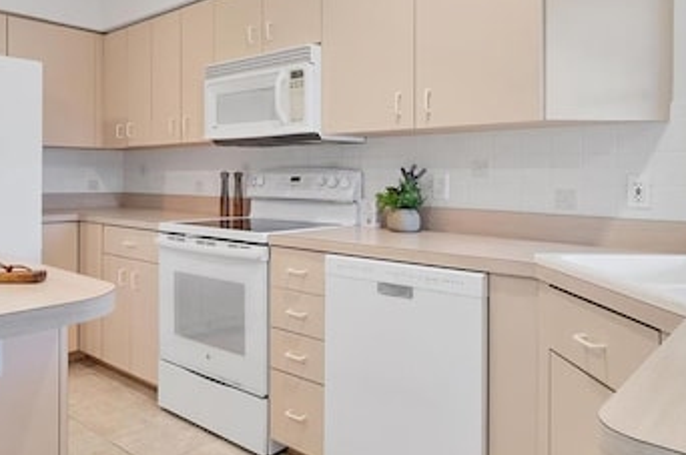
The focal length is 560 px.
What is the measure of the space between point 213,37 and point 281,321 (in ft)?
5.25

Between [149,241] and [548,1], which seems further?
[149,241]

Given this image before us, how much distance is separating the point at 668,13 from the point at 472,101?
2.29 ft

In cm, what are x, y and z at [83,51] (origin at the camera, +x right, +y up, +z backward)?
(-174, 119, -360)

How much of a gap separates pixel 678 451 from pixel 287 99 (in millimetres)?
2225

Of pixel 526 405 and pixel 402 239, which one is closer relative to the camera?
pixel 526 405

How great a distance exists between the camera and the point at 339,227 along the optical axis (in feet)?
8.42

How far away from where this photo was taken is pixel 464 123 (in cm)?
206

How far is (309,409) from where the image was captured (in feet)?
7.38

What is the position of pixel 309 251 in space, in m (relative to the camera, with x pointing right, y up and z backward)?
(-0.13, -0.09, -2.19)

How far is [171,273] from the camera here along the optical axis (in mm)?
2727

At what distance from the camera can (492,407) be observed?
5.80ft

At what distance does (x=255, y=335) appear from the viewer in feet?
7.80

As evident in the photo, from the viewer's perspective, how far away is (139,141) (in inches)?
137

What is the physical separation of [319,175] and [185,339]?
1.01 m

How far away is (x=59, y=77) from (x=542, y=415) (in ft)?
11.1

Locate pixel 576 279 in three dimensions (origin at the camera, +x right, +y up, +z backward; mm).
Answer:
(596, -128, -1481)

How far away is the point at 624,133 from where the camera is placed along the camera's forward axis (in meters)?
2.04

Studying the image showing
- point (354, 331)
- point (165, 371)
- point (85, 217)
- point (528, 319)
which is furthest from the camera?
point (85, 217)

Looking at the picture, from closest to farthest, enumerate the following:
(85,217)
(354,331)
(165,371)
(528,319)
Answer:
(528,319)
(354,331)
(165,371)
(85,217)

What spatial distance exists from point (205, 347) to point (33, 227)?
1.15 meters

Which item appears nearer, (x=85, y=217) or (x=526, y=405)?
(x=526, y=405)

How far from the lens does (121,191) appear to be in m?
4.15
